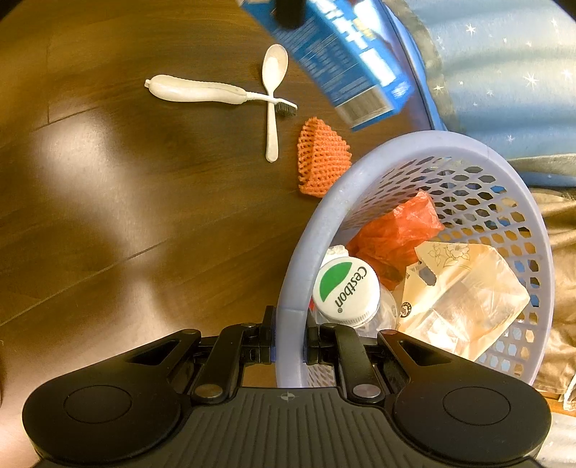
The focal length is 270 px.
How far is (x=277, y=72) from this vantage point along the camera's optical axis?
27.5 cm

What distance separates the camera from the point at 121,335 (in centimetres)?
18.7

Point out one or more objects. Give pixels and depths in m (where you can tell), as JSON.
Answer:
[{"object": "orange foam net", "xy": [320, 158]}, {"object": "clear wrapper", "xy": [464, 288]}, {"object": "orange bag", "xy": [392, 234], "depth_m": 0.180}, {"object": "white brush", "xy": [212, 92], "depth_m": 0.215}, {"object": "lilac mesh basket", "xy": [299, 259]}, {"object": "white spoon", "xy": [274, 69], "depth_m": 0.271}]

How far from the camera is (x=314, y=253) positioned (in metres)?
0.104

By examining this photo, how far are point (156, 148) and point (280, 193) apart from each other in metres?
0.140

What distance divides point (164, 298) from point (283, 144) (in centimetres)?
20.6

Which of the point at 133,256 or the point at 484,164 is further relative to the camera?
the point at 133,256

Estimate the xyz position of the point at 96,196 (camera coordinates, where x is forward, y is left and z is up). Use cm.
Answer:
(17.6, 15.7, 4.4)

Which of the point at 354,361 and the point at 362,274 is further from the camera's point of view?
the point at 362,274

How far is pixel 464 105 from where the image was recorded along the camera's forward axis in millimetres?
482

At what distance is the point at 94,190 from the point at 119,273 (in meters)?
0.071

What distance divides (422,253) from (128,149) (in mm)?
240

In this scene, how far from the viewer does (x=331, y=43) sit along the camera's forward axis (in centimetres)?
11.6

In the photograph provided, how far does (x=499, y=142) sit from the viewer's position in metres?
0.494

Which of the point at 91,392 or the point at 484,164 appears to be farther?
the point at 484,164

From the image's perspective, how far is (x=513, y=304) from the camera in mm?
121

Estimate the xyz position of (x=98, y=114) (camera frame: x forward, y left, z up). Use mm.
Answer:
(169, 166, 118)

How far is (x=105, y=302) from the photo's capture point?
0.181 m
